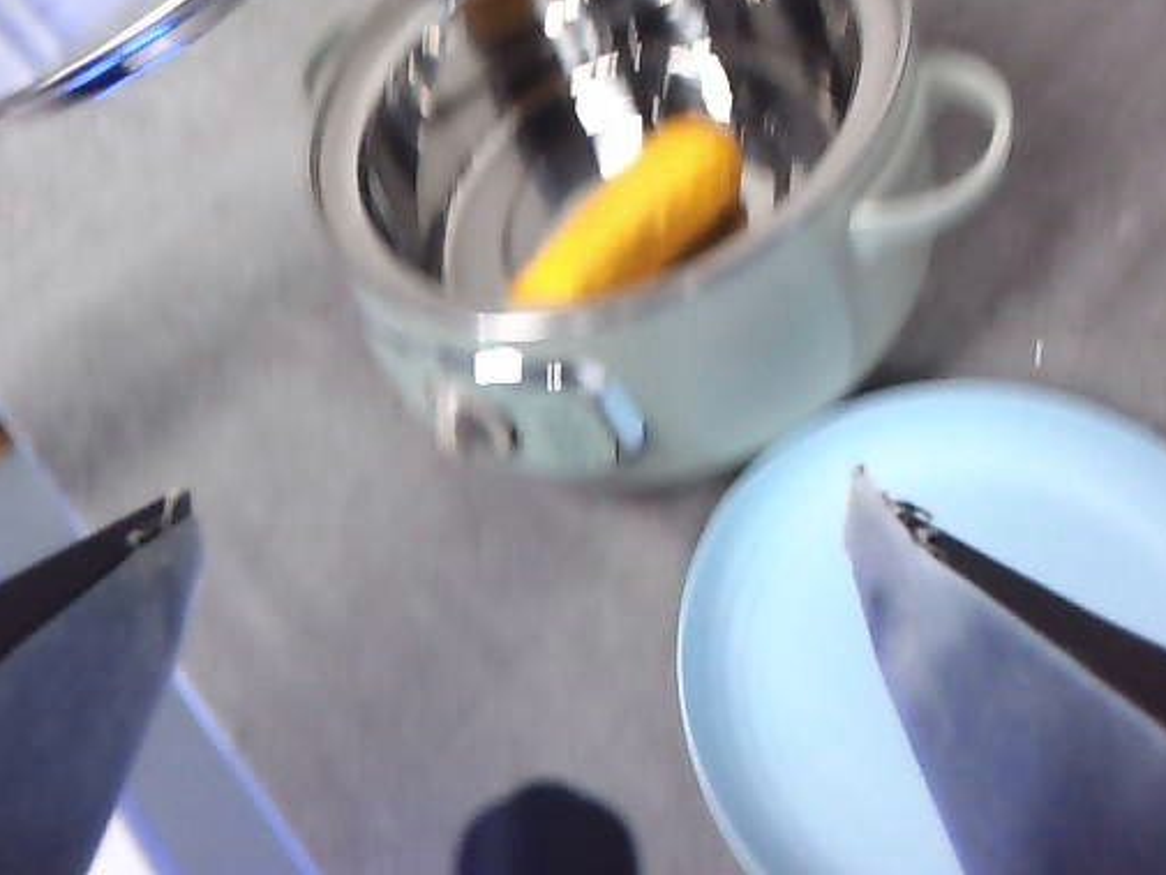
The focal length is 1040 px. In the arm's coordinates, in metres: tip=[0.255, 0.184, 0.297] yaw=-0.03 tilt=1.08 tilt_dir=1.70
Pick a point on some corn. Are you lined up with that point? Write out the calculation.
Corn: at (663, 206)
Spot straight below the gripper: below the image
Error right in the image: about 0.001 m
Error up in the image: about 0.237 m
Image right, in the arm's axes = (cos(yaw), sin(yaw)) = (cos(-0.03), sin(-0.03)) = (1.000, -0.030)
Image up, in the arm's axes = (-sin(yaw), cos(yaw)) = (0.030, 1.000)
Move = error right * image right + error up * image up = 0.001 * (1.000, -0.030) + 0.237 * (0.030, 1.000) = (0.008, 0.237) m
New position = tip + move = (0.255, 0.184) + (0.008, 0.237) = (0.263, 0.421) m
Distance to move = sqrt(0.008^2 + 0.237^2) = 0.237 m
Lined up (within 0.02 m)? 0.237 >= 0.02, so no
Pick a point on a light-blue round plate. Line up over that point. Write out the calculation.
Light-blue round plate: at (1049, 481)
Spot straight below the gripper: below the image
Error right in the image: about 0.123 m
Error up in the image: about 0.134 m
Image right, in the arm's axes = (cos(yaw), sin(yaw)) = (cos(-0.03), sin(-0.03)) = (1.000, -0.030)
Image up, in the arm's axes = (-sin(yaw), cos(yaw)) = (0.030, 1.000)
Move = error right * image right + error up * image up = 0.123 * (1.000, -0.030) + 0.134 * (0.030, 1.000) = (0.127, 0.130) m
New position = tip + move = (0.255, 0.184) + (0.127, 0.130) = (0.382, 0.314) m
Distance to move = sqrt(0.127^2 + 0.130^2) = 0.182 m
Lined up before the move (within 0.02 m)? 0.182 >= 0.02, so no
